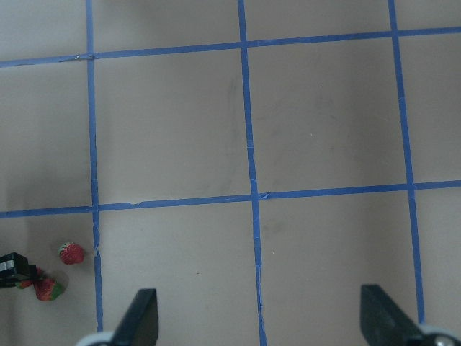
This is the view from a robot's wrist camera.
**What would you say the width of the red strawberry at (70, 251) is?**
0.033 m

